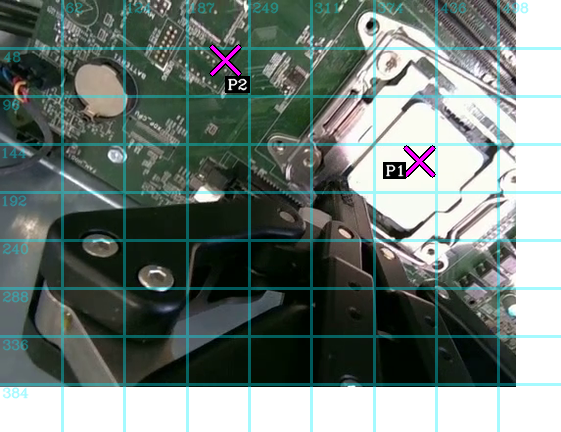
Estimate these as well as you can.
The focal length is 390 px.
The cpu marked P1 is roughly 1.7 inches across.
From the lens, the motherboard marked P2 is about 5.7 inches away.
